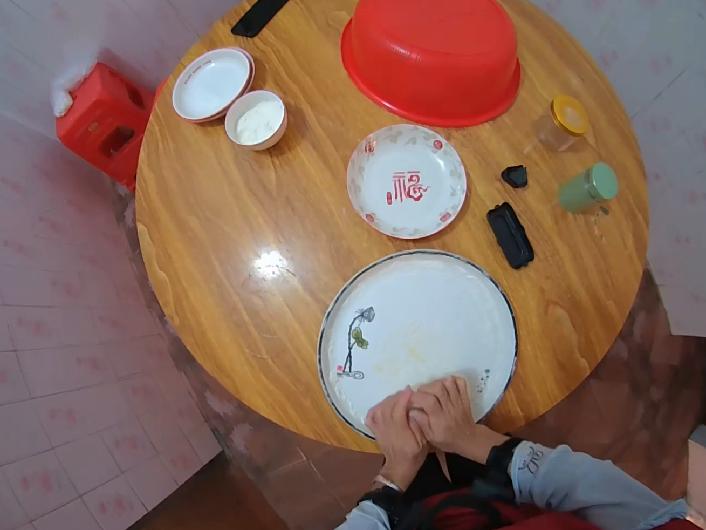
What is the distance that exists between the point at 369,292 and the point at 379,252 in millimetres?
75

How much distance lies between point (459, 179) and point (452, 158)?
0.134 feet

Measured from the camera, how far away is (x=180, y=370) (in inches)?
51.39

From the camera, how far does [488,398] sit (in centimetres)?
52.5

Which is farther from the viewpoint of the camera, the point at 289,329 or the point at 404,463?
the point at 289,329

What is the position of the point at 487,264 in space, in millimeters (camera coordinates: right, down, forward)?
(240, -1, 560)

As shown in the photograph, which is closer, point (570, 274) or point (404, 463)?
point (404, 463)

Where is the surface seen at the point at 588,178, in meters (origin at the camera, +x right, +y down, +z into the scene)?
(0.412, -0.148, 0.455)

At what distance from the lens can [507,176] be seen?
21.74 inches

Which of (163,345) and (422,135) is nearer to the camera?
(422,135)

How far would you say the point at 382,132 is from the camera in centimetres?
55.2

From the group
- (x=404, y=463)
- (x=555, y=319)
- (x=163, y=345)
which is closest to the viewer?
(x=404, y=463)

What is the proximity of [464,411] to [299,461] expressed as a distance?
3.699 feet

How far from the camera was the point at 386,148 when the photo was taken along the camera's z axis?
0.573 m

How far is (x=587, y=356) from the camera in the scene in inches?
21.55

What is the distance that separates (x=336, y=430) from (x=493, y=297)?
36.6 centimetres

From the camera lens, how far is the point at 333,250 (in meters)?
0.580

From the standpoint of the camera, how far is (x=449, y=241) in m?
0.568

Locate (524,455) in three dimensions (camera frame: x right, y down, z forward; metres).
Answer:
(0.234, 0.251, 0.347)

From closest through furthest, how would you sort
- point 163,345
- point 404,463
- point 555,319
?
point 404,463 → point 555,319 → point 163,345

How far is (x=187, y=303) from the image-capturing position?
596 mm

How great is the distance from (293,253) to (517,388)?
1.613 feet

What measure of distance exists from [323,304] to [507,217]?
0.366 meters
